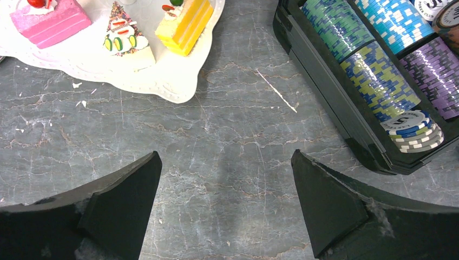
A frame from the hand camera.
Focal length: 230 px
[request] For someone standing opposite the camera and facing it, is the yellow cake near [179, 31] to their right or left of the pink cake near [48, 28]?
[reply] left
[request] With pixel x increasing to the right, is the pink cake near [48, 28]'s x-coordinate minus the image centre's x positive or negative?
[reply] negative
